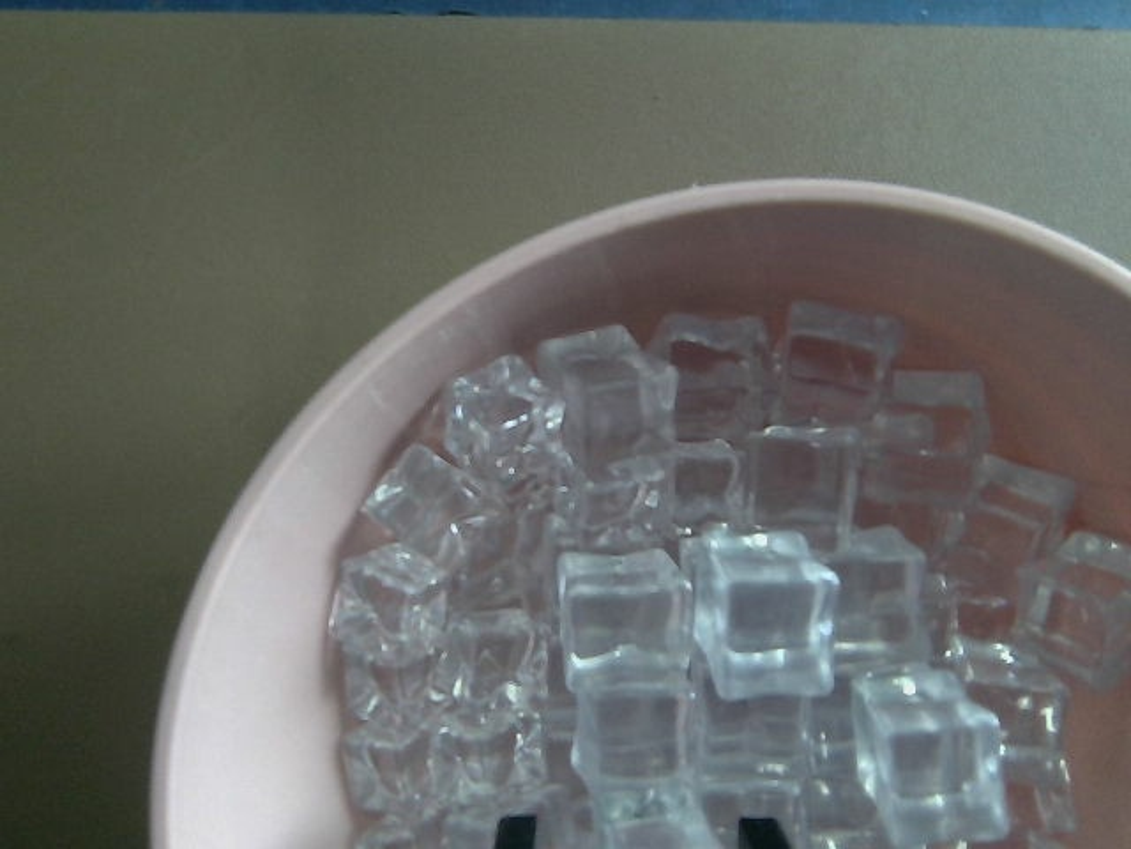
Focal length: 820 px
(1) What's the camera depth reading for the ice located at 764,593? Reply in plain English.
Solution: Maybe 15.9 cm.
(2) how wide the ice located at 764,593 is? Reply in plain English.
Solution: Best guess: 2.7 cm.
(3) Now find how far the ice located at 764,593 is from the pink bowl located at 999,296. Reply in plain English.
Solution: I'd say 6.9 cm.
